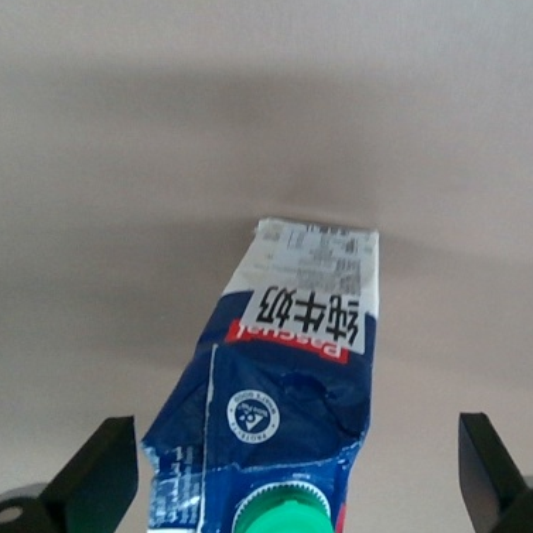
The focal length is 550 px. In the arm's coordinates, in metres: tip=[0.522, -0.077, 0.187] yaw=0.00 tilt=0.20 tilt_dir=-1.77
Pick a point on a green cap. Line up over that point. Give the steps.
Green cap: pixel (282, 525)
Spot straight below the gripper: (305, 368)
Gap right in the picture ≈ -0.005 m
Gap up in the picture ≈ -0.029 m
Picture right, in the arm's axes = (cos(yaw), sin(yaw)) = (cos(0.00), sin(0.00)) = (1.000, 0.000)
Picture up, in the arm's axes = (-sin(yaw), cos(yaw)) = (0.000, 1.000)
Move = gap right × picture right + gap up × picture up = -0.005 × (1.000, 0.000) + (-0.029) × (0.000, 1.000) = (-0.005, -0.029) m
Goal = tip + move = (0.522, -0.077) + (-0.005, -0.029) = (0.517, -0.106) m
Length of the move = √((-0.005)² + (-0.029)²) = 0.029 m
Lined up already (within 0.02 m)? 0.029 ≥ 0.02, so no
